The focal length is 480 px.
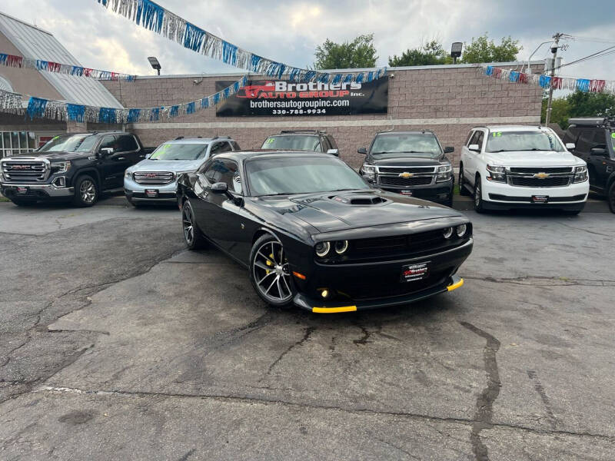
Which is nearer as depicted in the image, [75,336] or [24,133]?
[75,336]

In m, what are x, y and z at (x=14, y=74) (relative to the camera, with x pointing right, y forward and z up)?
(-9.84, 16.02, 5.26)

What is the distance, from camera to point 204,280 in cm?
569

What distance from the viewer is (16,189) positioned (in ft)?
37.0

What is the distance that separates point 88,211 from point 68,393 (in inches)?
355

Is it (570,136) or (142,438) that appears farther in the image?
(570,136)

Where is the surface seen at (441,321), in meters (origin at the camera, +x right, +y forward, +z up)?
(1.21, 4.29, -0.82)

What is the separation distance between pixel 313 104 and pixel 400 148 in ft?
22.8

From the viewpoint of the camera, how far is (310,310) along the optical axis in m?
3.99

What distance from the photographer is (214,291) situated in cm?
525

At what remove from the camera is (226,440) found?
261 centimetres

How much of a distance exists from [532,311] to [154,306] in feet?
12.1

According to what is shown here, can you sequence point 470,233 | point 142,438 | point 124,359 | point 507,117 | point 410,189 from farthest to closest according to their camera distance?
point 507,117, point 410,189, point 470,233, point 124,359, point 142,438

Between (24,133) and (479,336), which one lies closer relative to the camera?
(479,336)

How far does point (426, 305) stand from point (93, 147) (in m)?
10.8

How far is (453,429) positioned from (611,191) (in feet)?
32.0

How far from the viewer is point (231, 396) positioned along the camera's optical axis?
3.06m

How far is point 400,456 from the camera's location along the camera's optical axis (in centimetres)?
247

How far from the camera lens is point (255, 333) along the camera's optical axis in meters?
4.06

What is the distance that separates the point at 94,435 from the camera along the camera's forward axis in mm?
2674

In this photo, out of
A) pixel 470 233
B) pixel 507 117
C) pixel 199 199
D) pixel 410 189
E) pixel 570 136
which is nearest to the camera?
pixel 470 233

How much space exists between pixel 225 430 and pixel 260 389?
0.48 metres

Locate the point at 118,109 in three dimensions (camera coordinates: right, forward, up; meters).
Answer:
(-6.41, 16.11, 4.10)
